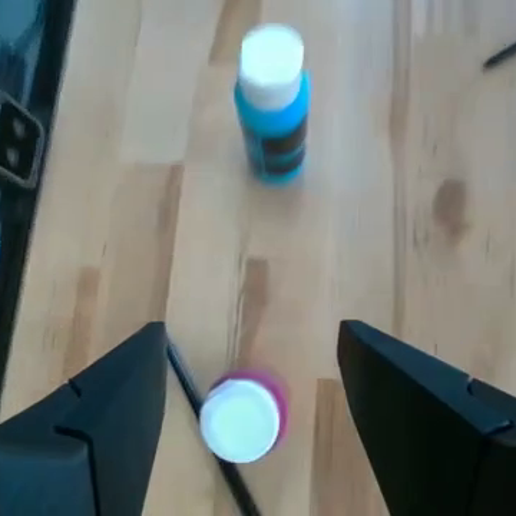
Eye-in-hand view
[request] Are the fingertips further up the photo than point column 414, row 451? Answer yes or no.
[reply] Yes.
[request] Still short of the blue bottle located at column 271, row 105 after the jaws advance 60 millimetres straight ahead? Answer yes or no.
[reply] Yes.
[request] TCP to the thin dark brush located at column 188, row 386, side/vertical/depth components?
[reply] 26 millimetres to the left; 102 millimetres down; 120 millimetres forward.
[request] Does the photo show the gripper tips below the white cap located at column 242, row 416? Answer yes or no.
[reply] No.
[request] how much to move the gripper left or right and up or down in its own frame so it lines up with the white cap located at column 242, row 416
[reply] 2 millimetres to the left; 51 millimetres down.
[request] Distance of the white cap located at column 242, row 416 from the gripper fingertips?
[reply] About 60 millimetres.
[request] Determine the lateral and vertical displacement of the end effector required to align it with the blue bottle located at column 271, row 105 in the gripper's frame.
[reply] 13 millimetres to the right; 47 millimetres up.
